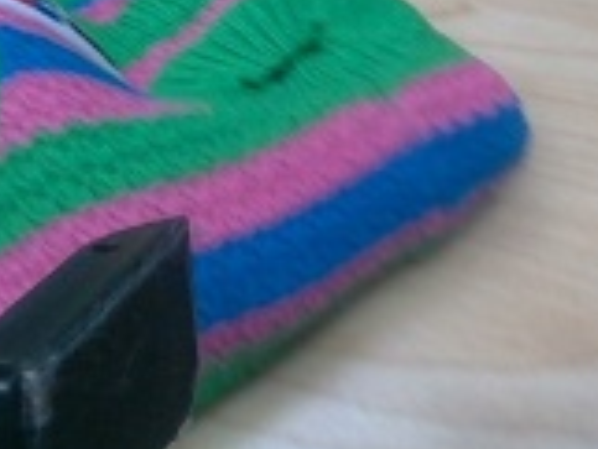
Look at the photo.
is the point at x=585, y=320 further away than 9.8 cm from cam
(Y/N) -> Y.
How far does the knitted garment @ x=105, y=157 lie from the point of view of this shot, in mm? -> 152 mm.
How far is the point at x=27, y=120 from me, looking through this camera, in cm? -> 15.5 cm.
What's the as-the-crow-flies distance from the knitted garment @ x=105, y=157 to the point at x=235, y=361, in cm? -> 4.4 cm.
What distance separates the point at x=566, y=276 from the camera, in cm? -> 17.1 cm.
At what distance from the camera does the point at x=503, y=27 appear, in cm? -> 22.8 cm.
